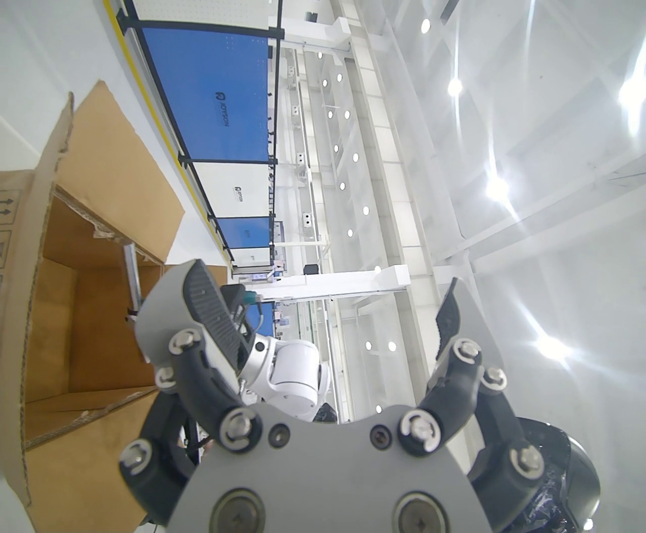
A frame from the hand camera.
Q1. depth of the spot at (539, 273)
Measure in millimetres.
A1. The spot at (539, 273) has a depth from the camera of 3550 mm.

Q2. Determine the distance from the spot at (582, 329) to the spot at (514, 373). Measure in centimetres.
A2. The estimated distance from the spot at (514, 373) to the spot at (582, 329) is 133 cm.

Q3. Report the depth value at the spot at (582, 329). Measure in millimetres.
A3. The camera sees the spot at (582, 329) at a depth of 3046 mm.

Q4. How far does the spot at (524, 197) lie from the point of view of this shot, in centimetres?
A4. The camera sees the spot at (524, 197) at a depth of 367 cm.

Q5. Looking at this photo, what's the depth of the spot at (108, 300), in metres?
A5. In camera coordinates, the spot at (108, 300) has a depth of 0.43 m.

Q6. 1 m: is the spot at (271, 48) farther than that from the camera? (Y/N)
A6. Y

